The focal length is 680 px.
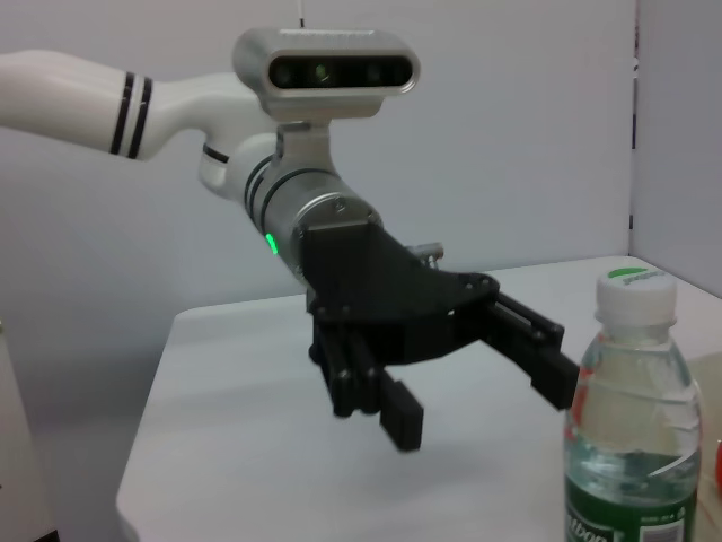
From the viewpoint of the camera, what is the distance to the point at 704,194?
0.743m

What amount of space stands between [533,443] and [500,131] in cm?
45.8

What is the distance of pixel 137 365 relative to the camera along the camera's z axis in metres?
0.840

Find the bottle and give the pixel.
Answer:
[628,429]

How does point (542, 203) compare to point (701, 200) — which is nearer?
point (701, 200)

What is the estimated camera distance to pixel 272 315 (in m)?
0.784

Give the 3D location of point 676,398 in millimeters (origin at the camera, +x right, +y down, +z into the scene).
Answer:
(136, 55, 304)

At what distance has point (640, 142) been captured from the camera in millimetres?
851

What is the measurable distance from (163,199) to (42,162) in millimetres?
128

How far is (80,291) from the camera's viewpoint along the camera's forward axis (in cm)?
79.6

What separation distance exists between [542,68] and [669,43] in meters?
0.139

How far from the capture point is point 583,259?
91.0cm

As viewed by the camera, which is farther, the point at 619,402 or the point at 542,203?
the point at 542,203

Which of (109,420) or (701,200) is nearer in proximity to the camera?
(701,200)

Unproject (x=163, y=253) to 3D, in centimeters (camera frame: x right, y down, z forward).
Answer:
(-24.1, -2.3, 80.4)

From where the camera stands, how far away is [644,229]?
87.0 cm

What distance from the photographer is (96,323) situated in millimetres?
811

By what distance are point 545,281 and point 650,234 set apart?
0.502ft
